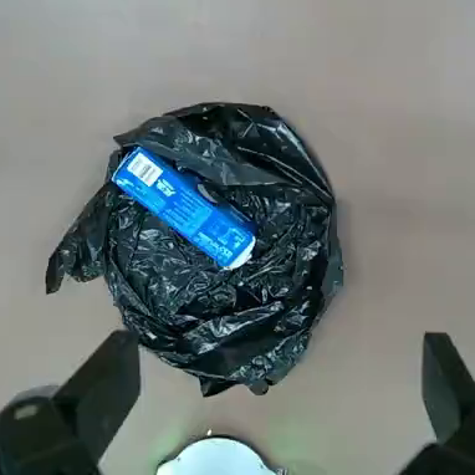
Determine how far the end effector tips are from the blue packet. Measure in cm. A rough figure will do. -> ~44 centimeters
